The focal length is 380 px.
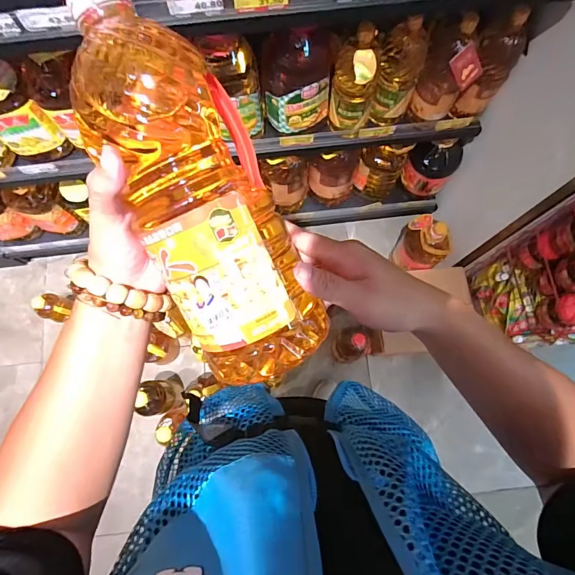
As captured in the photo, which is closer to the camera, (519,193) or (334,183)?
(519,193)

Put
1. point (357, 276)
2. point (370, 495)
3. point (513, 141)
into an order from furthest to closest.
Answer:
point (513, 141), point (357, 276), point (370, 495)

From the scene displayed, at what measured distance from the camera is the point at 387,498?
0.25 metres

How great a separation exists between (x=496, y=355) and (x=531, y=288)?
0.91m

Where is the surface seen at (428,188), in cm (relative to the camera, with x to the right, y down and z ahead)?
(47.7, -33.4, 129.6)

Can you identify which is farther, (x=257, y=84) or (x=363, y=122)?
(x=363, y=122)

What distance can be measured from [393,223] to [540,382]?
132.6 cm

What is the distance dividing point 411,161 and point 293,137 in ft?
1.36

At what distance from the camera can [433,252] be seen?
1.21m

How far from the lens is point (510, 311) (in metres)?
1.13

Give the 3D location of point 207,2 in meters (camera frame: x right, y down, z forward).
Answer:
(-0.136, -0.484, 0.648)

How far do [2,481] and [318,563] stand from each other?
0.819ft

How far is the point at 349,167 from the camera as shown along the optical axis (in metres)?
1.26

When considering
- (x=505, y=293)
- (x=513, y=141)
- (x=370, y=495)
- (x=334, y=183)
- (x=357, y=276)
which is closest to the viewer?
(x=370, y=495)

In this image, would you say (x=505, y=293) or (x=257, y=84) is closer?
(x=257, y=84)

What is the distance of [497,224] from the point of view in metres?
1.13

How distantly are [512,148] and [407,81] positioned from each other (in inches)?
13.15

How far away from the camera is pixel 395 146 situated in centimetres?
117.2

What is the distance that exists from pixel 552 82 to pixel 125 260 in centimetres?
98.4

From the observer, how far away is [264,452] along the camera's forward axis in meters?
0.32

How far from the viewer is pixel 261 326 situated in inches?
10.82

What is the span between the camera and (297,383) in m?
1.40

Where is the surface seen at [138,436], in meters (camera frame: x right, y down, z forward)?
(-0.450, 0.448, 1.153)
